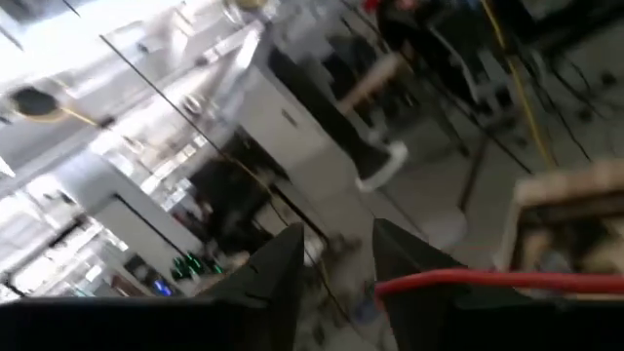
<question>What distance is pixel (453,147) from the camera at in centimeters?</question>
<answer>297 cm</answer>
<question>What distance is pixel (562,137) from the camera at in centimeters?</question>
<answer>202 cm</answer>
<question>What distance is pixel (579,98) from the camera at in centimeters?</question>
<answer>215 cm</answer>
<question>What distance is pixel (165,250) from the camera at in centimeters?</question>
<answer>339 cm</answer>
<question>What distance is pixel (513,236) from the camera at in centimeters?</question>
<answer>68 cm</answer>
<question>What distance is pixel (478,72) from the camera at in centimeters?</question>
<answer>218 cm</answer>
